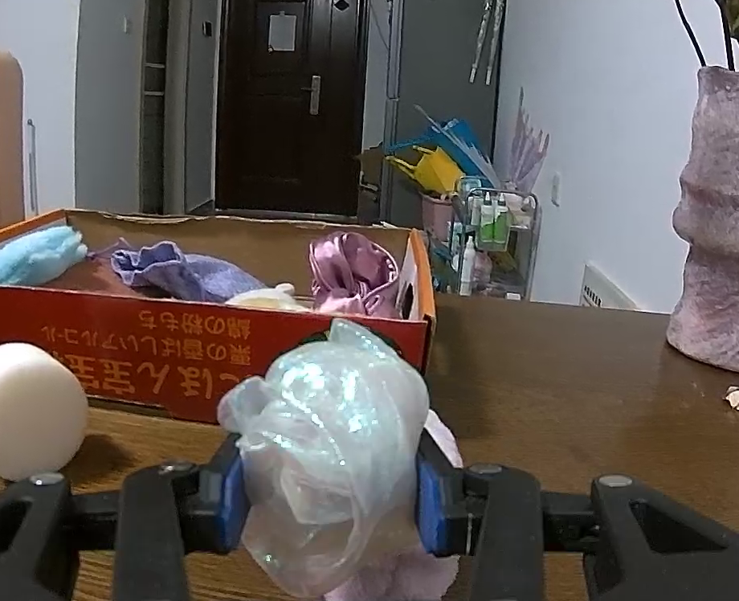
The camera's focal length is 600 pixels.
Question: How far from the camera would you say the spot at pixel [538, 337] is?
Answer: 0.492m

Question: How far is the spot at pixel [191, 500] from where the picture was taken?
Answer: 0.093m

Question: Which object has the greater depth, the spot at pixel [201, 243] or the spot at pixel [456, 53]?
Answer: the spot at pixel [456, 53]

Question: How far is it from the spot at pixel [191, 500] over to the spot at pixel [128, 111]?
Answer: 3.495m

